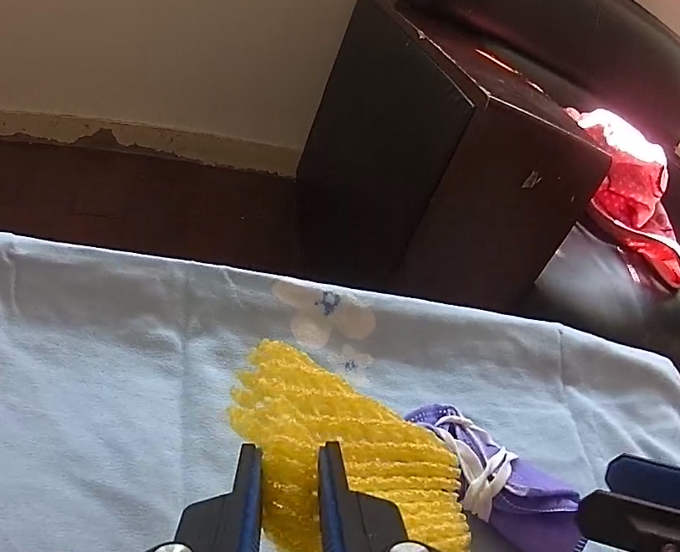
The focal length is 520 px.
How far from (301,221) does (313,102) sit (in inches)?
11.90

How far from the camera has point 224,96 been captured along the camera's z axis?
1.147 m

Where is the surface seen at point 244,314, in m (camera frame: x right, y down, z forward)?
(-0.040, 0.016, 0.215)

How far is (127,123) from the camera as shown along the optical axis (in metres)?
1.142

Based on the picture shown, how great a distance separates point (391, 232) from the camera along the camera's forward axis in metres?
0.621

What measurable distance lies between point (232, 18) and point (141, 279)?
0.994 metres

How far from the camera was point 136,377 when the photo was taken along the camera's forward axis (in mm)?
183

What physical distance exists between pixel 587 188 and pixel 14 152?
117.4 cm

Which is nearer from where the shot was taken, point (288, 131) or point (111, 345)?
point (111, 345)

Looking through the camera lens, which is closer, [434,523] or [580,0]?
[434,523]

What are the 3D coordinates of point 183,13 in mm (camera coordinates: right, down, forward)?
(-320, -575, 978)

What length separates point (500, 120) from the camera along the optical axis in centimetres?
47.4

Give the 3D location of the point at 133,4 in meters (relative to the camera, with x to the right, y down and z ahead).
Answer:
(-0.422, -0.595, 0.934)

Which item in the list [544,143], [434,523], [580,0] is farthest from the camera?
[580,0]

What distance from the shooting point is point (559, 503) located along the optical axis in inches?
7.16

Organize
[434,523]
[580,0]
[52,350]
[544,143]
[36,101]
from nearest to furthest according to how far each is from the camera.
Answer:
[434,523], [52,350], [544,143], [580,0], [36,101]

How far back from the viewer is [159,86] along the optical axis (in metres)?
1.095

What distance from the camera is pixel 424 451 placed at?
0.494 feet

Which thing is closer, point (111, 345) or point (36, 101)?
point (111, 345)

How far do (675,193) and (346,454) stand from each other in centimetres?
114.5

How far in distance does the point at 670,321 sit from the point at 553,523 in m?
0.729

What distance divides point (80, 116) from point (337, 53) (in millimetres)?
623

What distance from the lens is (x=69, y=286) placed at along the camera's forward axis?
190 millimetres
